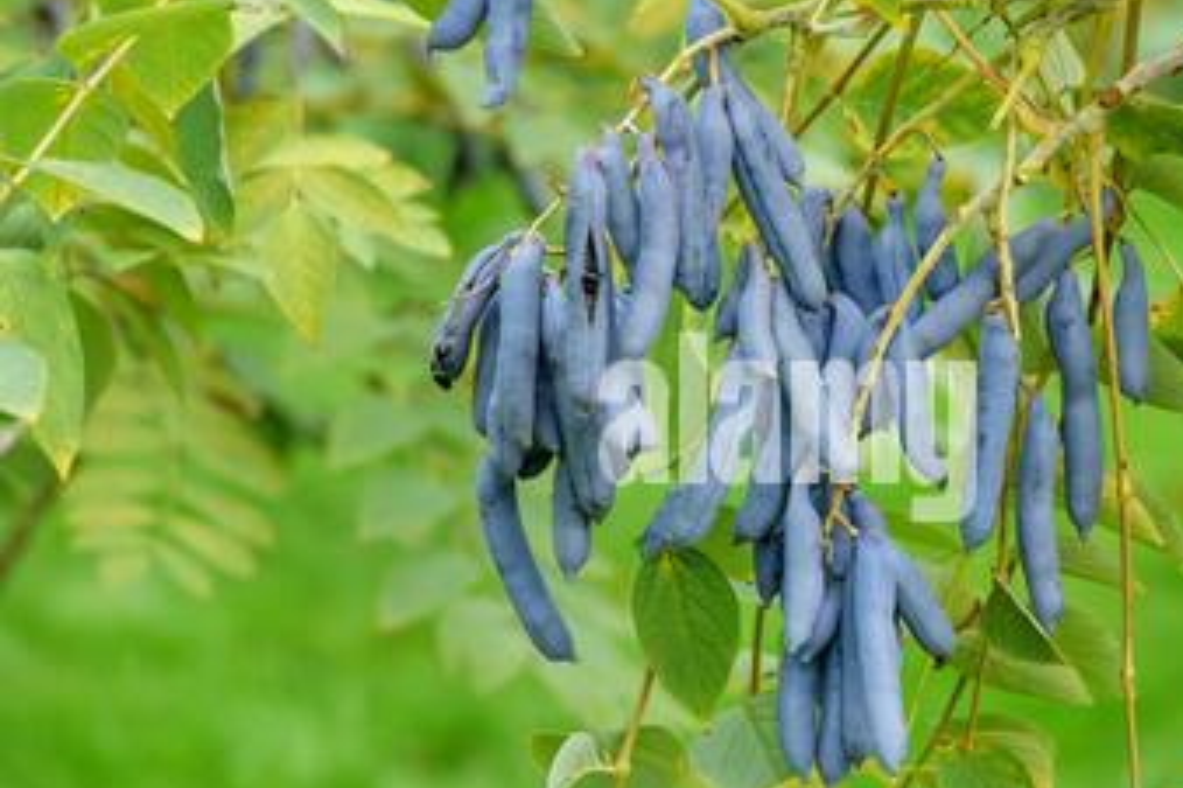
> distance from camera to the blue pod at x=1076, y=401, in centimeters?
It's roughly 155.9 centimeters from the lens.
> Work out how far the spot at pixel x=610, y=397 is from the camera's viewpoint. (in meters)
Approximately 1.453 meters.
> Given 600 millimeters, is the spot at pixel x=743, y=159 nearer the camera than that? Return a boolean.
false
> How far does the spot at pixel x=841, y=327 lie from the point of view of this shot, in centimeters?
About 150.6 centimeters.
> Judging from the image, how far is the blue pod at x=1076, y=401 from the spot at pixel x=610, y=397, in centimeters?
approx 19.1 centimeters
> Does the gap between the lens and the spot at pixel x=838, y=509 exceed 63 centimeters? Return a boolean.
true
